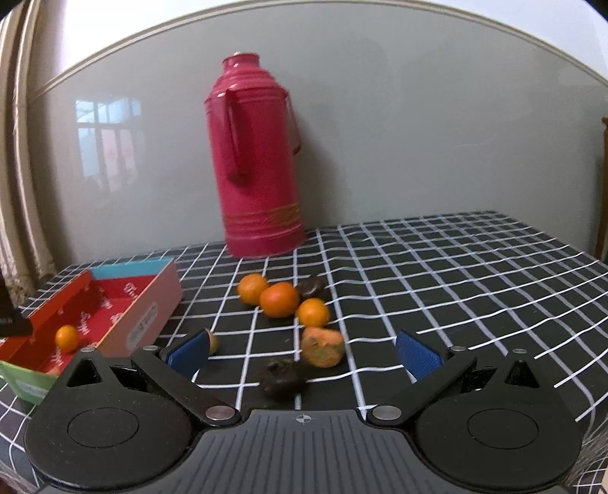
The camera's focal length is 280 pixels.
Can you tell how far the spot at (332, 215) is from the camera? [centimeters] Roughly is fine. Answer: Depth: 60 centimeters.
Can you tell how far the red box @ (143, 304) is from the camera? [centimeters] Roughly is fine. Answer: Depth: 26 centimeters.
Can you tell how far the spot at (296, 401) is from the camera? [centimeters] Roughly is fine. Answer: Depth: 19 centimeters.
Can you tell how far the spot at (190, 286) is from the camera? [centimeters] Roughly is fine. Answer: Depth: 40 centimeters.
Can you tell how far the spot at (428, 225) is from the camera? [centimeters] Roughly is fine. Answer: Depth: 54 centimeters.
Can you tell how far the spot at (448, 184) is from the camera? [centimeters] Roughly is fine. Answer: Depth: 58 centimeters.
